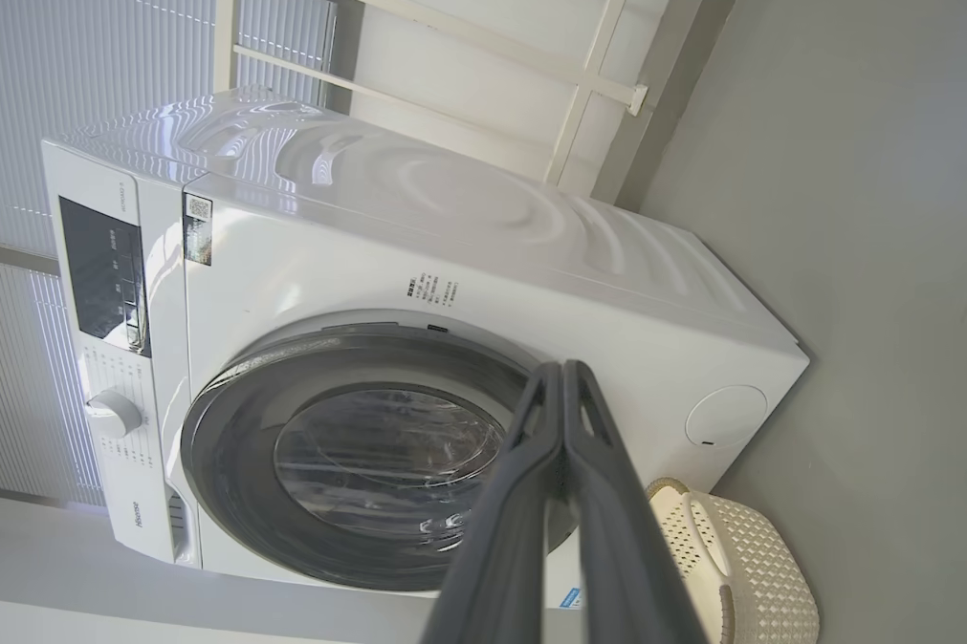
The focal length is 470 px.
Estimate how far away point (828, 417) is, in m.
0.543
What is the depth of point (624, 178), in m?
1.195
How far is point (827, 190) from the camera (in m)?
0.631
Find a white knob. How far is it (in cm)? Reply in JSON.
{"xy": [113, 413], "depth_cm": 49.6}
